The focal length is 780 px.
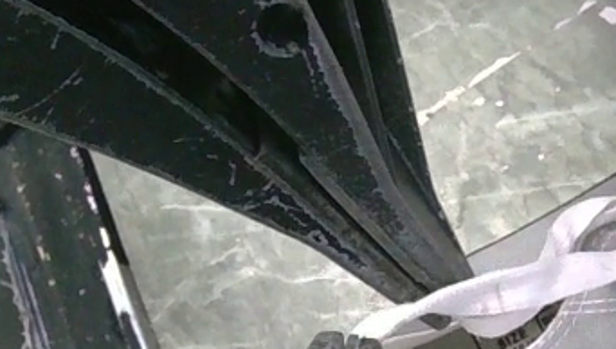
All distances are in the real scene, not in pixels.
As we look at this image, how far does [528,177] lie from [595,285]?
0.299ft

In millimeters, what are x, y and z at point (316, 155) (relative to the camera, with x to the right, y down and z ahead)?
(2, -3, 139)

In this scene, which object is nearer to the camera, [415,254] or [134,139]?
[134,139]

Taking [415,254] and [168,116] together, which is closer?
[168,116]

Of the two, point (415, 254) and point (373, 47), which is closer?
point (415, 254)

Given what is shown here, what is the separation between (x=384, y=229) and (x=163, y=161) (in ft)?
0.142

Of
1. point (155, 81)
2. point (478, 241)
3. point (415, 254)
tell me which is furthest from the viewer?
point (478, 241)

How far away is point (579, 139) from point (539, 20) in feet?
0.172

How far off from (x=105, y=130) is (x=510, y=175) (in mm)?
212

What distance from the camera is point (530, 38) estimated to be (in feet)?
1.035

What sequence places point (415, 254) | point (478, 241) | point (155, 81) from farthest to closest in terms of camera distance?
point (478, 241) → point (415, 254) → point (155, 81)

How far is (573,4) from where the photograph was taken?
12.15 inches

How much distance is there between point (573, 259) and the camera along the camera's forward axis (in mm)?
218

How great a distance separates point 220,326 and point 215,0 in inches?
10.62

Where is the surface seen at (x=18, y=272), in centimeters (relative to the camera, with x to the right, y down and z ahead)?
(-15.7, 5.4, 43.8)

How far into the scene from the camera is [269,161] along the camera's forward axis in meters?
0.140

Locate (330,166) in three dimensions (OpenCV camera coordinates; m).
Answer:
(0.004, -0.001, 0.141)

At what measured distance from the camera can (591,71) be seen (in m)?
0.300

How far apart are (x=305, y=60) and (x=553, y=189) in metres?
0.196

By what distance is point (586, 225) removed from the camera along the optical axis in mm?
223

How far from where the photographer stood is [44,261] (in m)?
0.434

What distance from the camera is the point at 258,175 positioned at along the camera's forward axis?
14.1cm

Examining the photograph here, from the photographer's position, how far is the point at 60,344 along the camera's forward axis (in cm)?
41.6
